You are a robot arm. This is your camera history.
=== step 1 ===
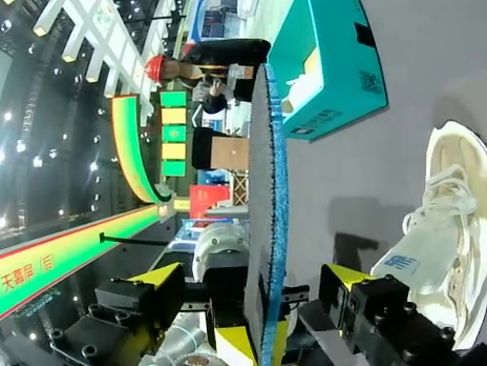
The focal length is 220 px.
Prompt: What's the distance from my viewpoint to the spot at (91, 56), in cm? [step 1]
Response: 478

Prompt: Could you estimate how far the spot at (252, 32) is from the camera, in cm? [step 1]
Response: 505

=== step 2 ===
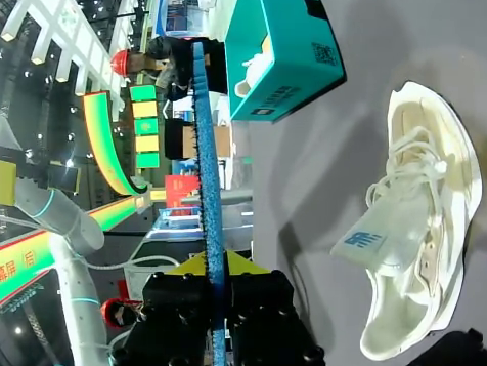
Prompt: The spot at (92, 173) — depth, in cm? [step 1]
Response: 580

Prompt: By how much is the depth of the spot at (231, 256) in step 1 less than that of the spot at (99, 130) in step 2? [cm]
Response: 582

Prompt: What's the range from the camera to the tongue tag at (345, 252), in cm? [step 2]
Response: 14

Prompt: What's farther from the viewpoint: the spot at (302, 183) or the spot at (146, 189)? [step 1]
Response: spot at (146, 189)

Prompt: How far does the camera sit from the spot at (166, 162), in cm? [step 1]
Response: 747

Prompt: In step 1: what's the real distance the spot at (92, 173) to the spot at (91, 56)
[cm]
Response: 367

